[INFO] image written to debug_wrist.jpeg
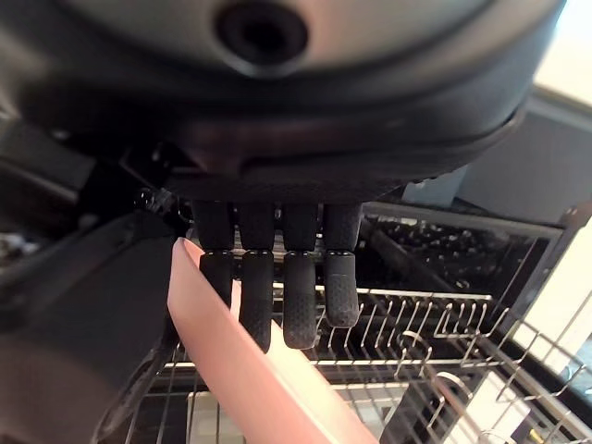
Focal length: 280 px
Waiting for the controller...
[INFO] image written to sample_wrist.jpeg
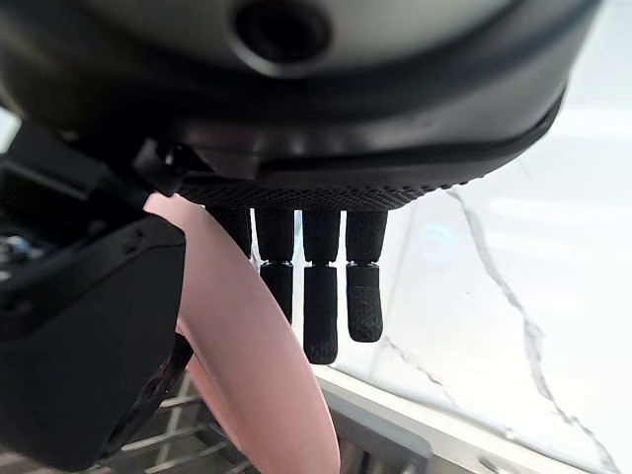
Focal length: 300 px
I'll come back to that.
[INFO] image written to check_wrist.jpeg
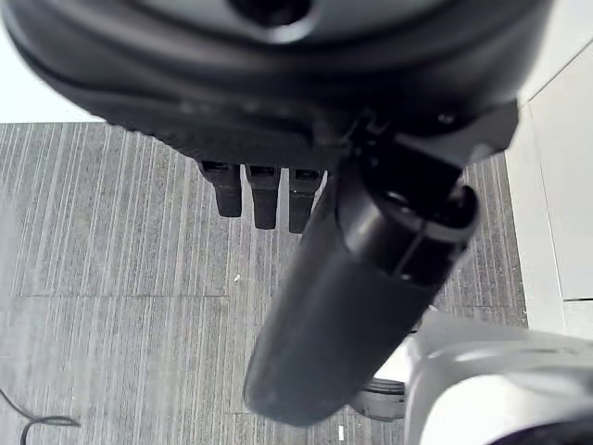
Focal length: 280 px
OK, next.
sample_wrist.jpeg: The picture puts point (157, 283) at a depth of 62 millimeters.
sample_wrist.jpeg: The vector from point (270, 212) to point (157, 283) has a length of 57 millimeters.
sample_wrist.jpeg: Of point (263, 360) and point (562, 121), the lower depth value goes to point (263, 360).
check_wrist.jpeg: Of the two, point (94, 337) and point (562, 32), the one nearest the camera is point (562, 32).
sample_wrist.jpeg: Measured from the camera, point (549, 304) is 335 millimeters away.
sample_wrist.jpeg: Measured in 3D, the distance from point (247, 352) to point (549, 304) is 375 millimeters.
